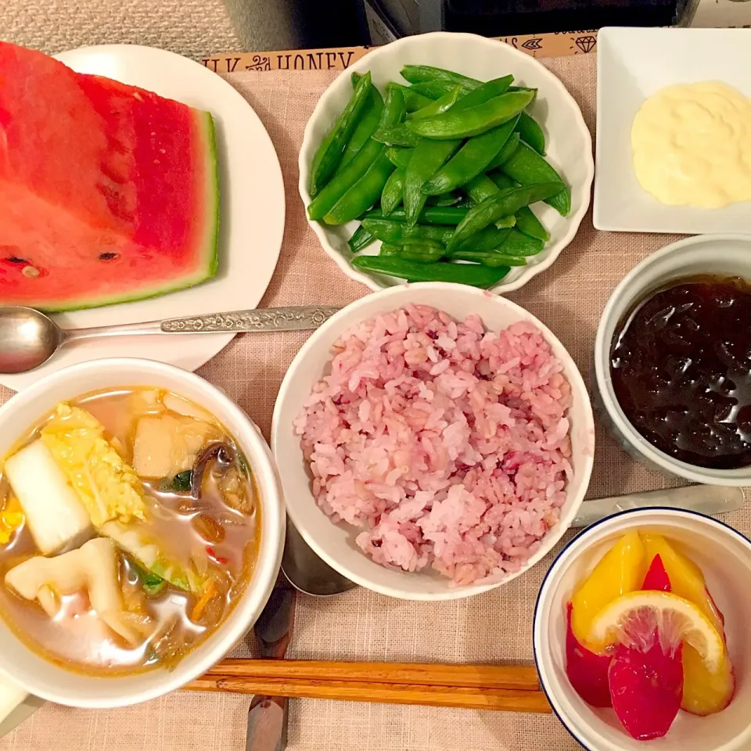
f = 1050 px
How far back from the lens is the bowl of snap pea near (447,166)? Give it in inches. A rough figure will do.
Around 17 inches.
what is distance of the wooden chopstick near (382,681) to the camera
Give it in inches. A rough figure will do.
Around 16 inches.
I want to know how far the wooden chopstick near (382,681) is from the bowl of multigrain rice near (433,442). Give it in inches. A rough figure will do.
Around 4 inches.
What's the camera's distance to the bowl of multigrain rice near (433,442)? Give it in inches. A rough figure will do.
Around 15 inches.
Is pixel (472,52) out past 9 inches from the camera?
Yep.
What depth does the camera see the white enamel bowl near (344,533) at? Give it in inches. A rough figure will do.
Around 16 inches.
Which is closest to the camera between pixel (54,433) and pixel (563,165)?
Pixel (54,433).
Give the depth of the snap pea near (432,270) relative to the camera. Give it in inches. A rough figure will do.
Around 17 inches.
